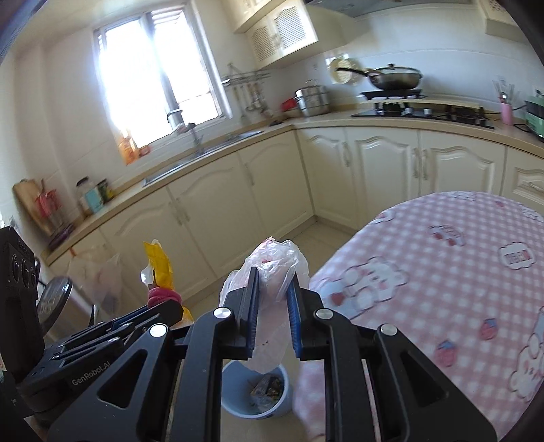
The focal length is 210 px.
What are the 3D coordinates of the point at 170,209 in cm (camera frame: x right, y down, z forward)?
(-51.4, -5.9, 98.4)

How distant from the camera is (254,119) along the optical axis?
5.512 ft

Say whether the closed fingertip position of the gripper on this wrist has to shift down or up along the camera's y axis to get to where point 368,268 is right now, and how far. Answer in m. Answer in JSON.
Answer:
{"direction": "down", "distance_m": 0.027}

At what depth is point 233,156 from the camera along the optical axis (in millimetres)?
1096

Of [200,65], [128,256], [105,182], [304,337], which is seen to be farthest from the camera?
[200,65]

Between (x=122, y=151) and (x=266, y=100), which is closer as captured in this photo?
(x=122, y=151)

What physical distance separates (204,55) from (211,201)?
1.38 meters

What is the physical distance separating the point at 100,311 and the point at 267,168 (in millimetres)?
1157

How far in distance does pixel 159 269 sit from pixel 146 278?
0.02 meters

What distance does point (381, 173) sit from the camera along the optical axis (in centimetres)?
92.4

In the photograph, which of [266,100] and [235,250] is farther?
[266,100]

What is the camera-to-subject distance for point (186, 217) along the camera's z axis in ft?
3.44

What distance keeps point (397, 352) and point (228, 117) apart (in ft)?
6.03

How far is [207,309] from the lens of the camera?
1160mm

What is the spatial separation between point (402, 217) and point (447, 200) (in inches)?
5.06

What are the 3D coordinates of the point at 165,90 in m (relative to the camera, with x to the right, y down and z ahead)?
(-0.829, -1.028, 1.265)

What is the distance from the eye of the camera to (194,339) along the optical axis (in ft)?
0.20

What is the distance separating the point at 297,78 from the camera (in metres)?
1.58

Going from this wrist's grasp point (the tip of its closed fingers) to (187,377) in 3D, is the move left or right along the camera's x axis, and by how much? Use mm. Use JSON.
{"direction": "left", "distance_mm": 25}

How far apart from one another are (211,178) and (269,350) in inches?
41.09

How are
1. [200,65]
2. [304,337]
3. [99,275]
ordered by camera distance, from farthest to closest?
[200,65] → [99,275] → [304,337]

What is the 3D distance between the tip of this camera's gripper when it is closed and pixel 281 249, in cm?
2.0

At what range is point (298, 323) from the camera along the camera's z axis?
75 mm

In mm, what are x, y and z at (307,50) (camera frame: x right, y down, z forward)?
(273, -1271, 1159)

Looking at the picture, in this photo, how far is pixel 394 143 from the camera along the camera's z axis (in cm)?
77.5

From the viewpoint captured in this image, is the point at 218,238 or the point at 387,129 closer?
the point at 387,129

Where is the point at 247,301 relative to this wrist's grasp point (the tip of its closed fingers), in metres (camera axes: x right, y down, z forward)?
(-0.011, -0.002, -0.042)
